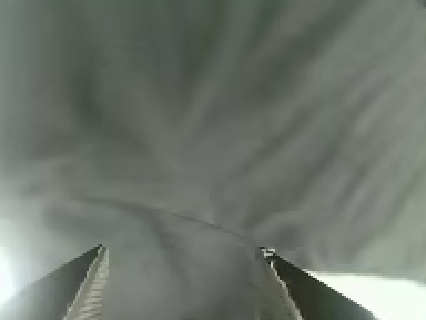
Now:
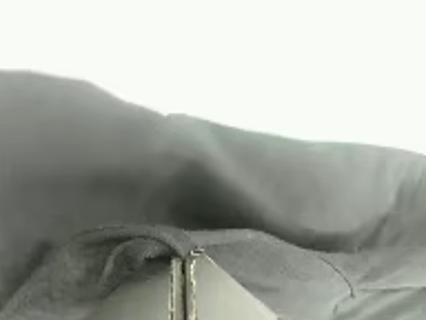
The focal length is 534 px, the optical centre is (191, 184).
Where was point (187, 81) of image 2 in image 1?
out of view
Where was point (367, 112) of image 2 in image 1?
out of view
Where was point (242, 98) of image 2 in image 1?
out of view
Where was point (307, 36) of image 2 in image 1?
out of view
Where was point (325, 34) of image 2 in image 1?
out of view
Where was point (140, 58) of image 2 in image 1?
out of view
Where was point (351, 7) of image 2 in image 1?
out of view
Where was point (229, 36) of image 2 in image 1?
out of view
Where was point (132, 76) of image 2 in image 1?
out of view
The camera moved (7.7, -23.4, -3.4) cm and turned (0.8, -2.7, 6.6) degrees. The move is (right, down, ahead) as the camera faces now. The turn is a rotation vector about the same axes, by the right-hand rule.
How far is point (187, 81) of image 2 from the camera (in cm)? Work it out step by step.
In image 1: out of view, so can't triangulate
Estimated depth ≈ 23.2 cm
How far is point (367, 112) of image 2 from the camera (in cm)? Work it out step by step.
In image 1: out of view, so can't triangulate
Estimated depth ≈ 33.1 cm
